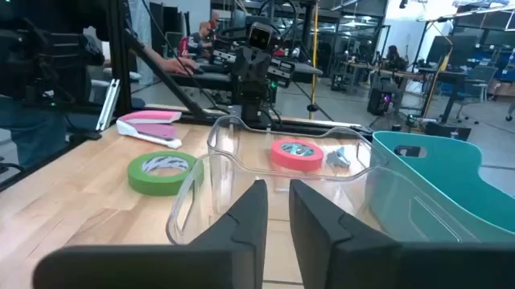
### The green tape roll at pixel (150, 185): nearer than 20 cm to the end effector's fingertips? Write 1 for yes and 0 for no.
0

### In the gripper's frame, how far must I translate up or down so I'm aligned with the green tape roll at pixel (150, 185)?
14.1 cm down

